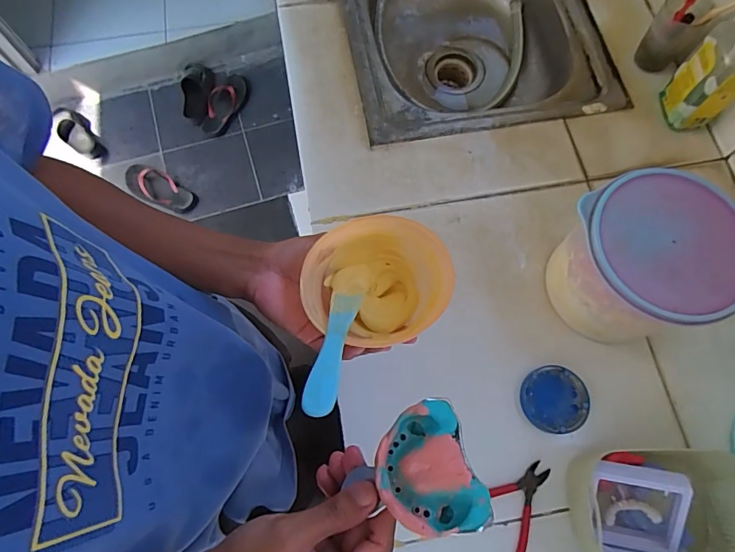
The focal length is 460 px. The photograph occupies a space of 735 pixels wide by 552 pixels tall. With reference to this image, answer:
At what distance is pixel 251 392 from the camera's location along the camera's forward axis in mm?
402

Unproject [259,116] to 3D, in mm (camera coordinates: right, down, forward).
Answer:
(-391, -573, 1661)

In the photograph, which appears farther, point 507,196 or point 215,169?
point 215,169

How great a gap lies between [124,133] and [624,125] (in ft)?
5.340

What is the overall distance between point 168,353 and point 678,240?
0.485m

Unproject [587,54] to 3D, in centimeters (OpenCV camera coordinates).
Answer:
(35.6, -35.8, 74.4)

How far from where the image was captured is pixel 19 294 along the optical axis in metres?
0.216

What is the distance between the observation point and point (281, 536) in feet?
0.892

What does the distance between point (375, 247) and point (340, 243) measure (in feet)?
0.124

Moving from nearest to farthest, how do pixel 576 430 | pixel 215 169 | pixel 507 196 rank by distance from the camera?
pixel 576 430, pixel 507 196, pixel 215 169

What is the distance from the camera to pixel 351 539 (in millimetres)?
291

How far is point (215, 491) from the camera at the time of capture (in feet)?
1.182

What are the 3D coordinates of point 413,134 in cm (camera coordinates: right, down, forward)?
(6.7, -20.8, 68.0)

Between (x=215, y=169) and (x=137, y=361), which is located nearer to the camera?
(x=137, y=361)

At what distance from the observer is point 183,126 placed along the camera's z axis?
5.452 ft

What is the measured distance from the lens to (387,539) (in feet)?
0.912

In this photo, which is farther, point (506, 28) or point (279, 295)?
point (506, 28)

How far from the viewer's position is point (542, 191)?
2.150 feet

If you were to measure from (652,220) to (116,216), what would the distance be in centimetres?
51.7

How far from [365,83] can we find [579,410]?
54.5 cm

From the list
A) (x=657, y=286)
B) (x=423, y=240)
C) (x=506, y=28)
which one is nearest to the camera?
(x=423, y=240)

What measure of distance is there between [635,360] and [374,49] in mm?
597

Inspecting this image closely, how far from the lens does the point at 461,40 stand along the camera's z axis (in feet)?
2.918
